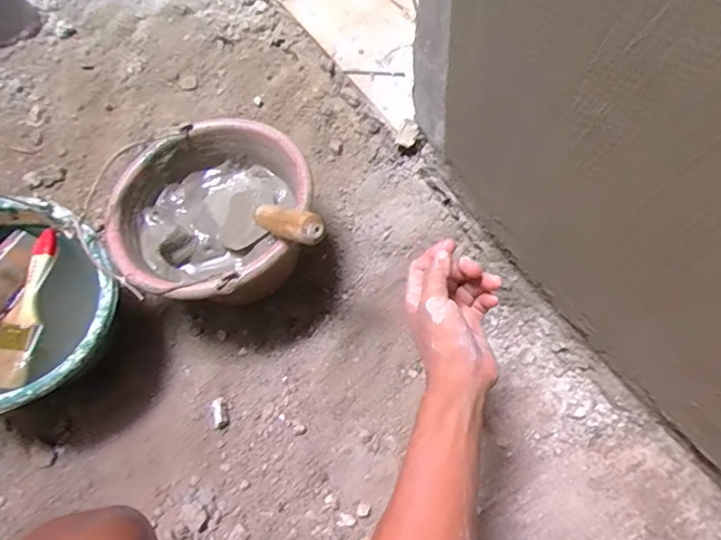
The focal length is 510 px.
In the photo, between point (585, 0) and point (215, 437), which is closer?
point (585, 0)

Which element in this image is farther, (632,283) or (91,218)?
(91,218)

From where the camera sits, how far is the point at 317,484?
63.5 centimetres

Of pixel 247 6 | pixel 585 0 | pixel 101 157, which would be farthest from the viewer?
pixel 247 6

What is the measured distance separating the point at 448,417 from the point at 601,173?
26.0 centimetres

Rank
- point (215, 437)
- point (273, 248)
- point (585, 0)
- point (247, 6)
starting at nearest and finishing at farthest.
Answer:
point (585, 0) < point (273, 248) < point (215, 437) < point (247, 6)

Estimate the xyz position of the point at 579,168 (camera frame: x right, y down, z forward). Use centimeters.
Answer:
(20.6, -9.5, 48.1)

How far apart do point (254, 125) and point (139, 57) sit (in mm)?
504

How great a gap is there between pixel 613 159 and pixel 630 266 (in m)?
0.124

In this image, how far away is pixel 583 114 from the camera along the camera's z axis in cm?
44.2

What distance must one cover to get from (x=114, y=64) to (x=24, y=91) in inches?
8.56

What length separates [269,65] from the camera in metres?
0.961

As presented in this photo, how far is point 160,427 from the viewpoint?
0.695m

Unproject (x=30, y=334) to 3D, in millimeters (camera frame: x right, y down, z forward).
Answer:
(-399, 78, 620)

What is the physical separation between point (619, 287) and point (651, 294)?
0.132 ft

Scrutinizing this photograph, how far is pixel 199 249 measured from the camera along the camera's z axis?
0.691 m

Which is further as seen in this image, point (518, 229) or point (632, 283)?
point (518, 229)

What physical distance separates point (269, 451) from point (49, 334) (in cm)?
30.1

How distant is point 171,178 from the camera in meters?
0.714

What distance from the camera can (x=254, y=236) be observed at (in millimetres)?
669

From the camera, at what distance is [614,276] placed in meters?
0.547

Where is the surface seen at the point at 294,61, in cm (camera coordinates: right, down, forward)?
(-12.2, -38.9, 95.4)

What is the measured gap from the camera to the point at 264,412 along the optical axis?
2.236ft
